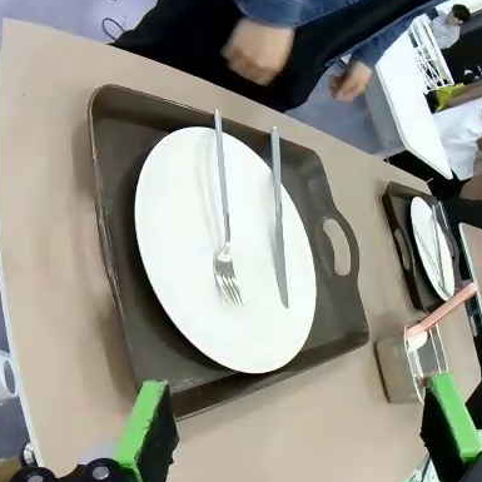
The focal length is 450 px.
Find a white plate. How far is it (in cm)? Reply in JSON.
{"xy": [256, 337], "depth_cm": 44.0}
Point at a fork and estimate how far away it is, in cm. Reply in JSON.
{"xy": [224, 269], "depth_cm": 43.4}
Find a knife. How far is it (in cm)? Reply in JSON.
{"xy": [274, 137], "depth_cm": 54.0}
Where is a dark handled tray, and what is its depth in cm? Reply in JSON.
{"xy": [130, 119], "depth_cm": 39.7}
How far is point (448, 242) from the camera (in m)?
1.214
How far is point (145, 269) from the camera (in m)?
0.340
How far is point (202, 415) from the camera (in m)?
0.379
